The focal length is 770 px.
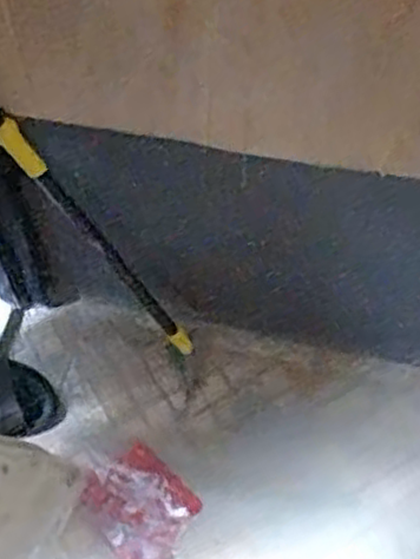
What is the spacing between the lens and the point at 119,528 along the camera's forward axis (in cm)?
116.8

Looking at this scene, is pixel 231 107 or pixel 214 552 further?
pixel 214 552

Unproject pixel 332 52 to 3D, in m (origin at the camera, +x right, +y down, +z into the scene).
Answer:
(0.116, -0.216, 0.713)

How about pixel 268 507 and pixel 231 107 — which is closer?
pixel 231 107

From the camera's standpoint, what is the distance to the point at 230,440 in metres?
1.240

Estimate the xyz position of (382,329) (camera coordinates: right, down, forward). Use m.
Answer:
(0.281, 0.081, 1.254)

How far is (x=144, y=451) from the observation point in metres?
1.240

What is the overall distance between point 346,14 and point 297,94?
0.130 m

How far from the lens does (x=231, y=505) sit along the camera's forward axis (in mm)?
1196

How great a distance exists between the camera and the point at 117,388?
1279 millimetres

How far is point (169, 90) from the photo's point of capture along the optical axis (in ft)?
2.579

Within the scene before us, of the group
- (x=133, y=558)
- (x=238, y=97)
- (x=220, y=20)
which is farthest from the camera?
(x=133, y=558)

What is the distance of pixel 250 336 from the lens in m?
1.300

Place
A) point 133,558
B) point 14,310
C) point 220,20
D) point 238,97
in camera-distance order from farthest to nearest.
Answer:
point 14,310, point 133,558, point 238,97, point 220,20

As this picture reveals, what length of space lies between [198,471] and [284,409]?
0.170 meters

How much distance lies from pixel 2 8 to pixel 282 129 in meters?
0.313

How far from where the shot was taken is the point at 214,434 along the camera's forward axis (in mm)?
1245

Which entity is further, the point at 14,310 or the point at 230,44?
the point at 14,310

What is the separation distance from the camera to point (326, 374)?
1315 millimetres

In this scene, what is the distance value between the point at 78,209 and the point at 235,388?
429 mm

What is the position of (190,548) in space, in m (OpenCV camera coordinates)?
(-0.028, 0.392, 1.169)

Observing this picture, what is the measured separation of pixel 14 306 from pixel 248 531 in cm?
51.5

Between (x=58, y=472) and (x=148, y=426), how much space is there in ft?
2.070
